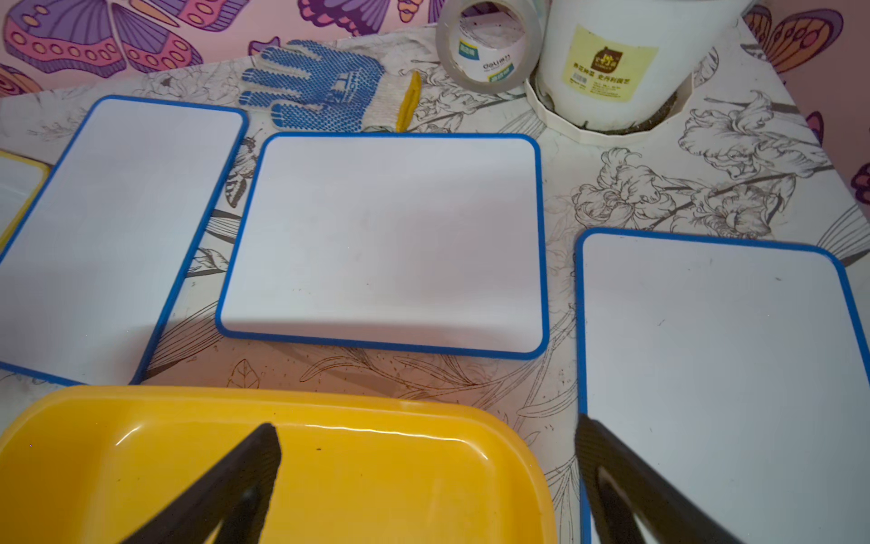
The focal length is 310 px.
(1) Check the distance from my fingertips to the yellow tray seen at (394, 471). Answer in inches.
Solution: 6.8 in
(2) Check the distance from my fingertips to the thin blue-rimmed white whiteboard seen at (388, 252). Answer in inches.
Solution: 8.4 in
(3) Check the distance from my fingertips to the blue-edged whiteboard seen at (723, 357). Answer in inches.
Solution: 10.9 in
